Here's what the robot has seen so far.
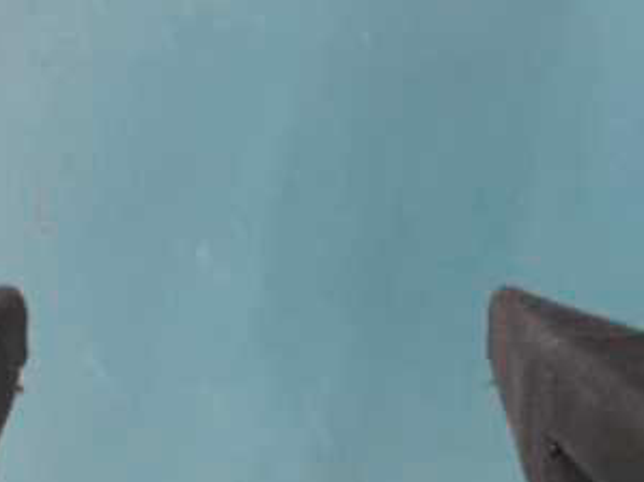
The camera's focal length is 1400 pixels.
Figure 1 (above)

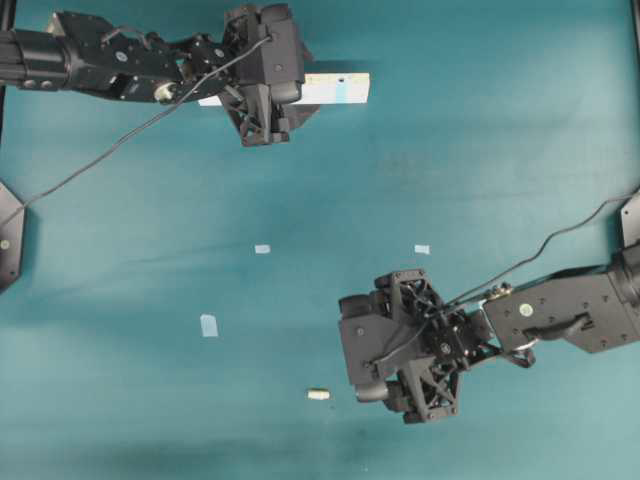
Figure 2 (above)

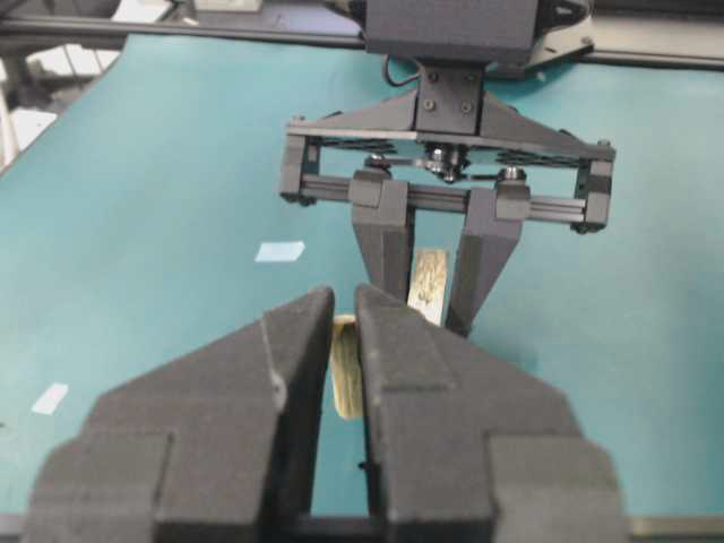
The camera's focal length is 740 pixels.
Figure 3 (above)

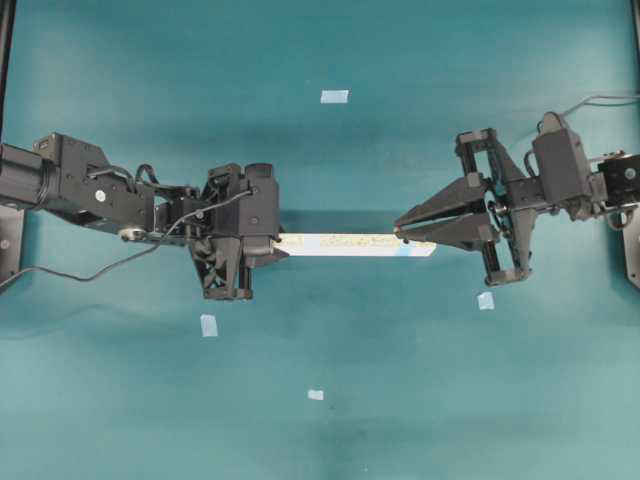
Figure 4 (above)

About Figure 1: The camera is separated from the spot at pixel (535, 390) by 141 millimeters.
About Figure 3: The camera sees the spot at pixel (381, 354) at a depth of 108 millimeters.
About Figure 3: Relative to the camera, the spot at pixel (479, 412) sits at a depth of 85 millimeters.
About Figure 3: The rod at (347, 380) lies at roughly 158 millimeters from the camera.
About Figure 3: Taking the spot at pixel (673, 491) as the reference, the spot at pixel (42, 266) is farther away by 130 millimeters.
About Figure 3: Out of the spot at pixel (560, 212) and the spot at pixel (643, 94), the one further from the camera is the spot at pixel (643, 94).
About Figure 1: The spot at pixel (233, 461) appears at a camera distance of 207 millimeters.
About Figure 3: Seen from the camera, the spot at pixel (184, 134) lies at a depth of 557 millimeters.
